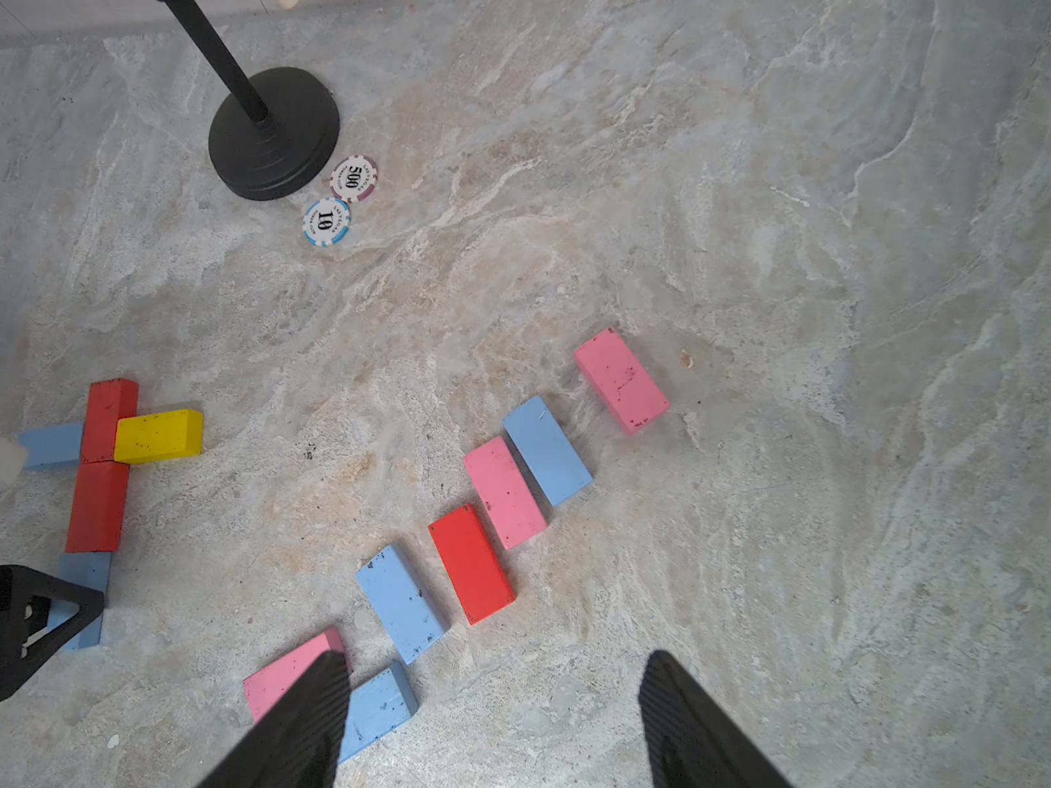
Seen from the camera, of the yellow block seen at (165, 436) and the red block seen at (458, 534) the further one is the yellow block.
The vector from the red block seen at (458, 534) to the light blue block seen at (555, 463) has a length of 7.1 centimeters.
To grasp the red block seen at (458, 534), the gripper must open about 3.0 centimeters.
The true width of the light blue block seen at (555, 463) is 2.8 centimeters.
